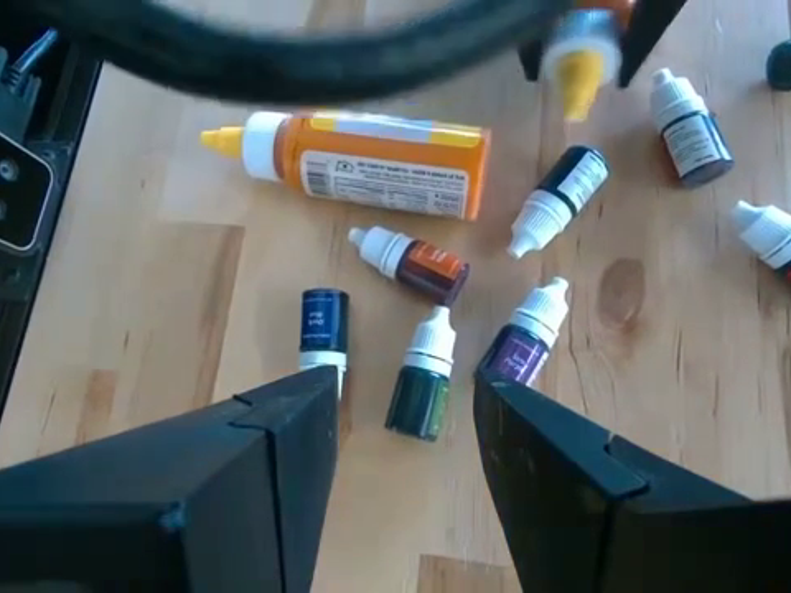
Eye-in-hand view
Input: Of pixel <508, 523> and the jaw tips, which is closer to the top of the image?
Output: the jaw tips
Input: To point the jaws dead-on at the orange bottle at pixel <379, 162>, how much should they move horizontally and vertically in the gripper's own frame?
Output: left by 0.004 m / up by 0.034 m
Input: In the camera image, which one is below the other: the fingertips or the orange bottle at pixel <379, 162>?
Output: the fingertips
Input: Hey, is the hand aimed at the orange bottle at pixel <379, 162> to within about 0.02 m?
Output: no
